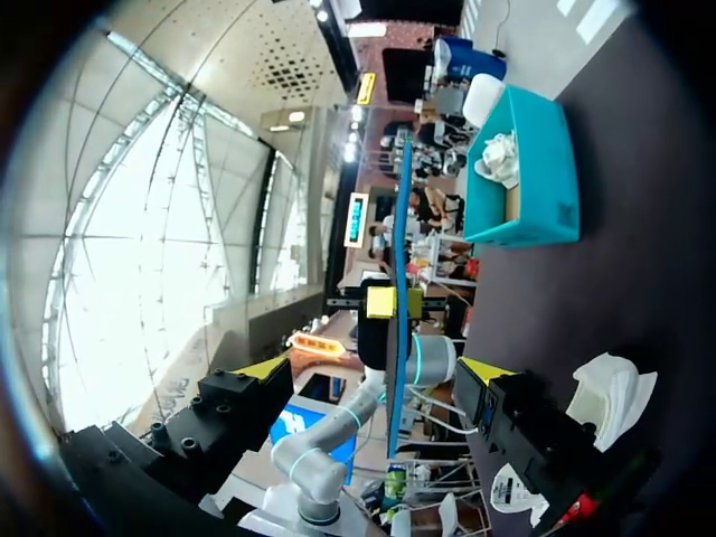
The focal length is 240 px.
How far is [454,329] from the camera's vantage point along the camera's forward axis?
2.500 m

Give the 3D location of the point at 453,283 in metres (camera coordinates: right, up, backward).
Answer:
(0.903, -0.095, -2.572)

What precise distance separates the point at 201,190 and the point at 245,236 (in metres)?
1.564

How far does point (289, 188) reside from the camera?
566.6 cm

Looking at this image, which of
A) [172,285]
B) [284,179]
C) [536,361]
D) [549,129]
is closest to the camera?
[549,129]

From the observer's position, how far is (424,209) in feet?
9.705

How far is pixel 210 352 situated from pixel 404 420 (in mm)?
3916

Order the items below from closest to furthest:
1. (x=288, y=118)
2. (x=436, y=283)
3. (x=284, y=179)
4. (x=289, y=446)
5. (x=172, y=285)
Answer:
1. (x=289, y=446)
2. (x=436, y=283)
3. (x=172, y=285)
4. (x=288, y=118)
5. (x=284, y=179)

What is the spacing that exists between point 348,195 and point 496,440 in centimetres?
701.7

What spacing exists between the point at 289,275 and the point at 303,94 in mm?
4889

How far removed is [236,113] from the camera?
351.5 cm

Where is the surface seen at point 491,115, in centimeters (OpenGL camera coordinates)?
(27.5, 37.3, -40.8)

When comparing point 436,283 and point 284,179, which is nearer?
point 436,283

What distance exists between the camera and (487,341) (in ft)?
2.259

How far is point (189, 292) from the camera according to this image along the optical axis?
3.413 meters

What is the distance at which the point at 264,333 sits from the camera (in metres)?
5.320

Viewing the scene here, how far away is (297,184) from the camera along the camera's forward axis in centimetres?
563.7

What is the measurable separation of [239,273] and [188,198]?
2.078 m

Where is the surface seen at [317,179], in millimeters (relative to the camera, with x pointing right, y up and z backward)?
(-1553, 2620, -5964)

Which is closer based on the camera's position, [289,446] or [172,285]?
[289,446]

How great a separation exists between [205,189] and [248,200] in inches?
49.30

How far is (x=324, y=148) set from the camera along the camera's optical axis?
18.567ft

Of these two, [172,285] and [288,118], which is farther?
[288,118]
